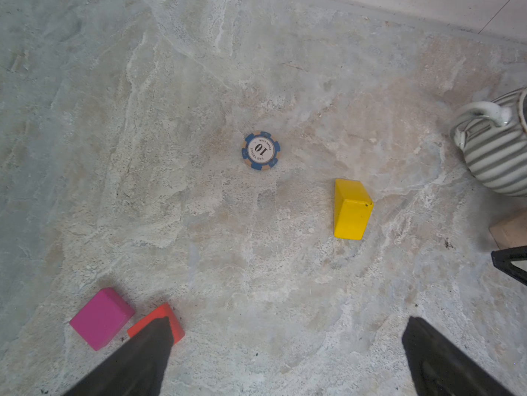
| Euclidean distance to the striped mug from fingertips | 0.263m |
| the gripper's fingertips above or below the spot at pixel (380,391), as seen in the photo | above |
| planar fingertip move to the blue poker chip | 0.025m left, 0.004m up |
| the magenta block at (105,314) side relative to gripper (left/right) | left |
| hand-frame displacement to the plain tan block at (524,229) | 0.257m right, 0.069m down, 0.155m forward |
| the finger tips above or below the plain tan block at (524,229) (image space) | below |
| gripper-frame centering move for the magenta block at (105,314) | 0.140m left, 0.081m down |
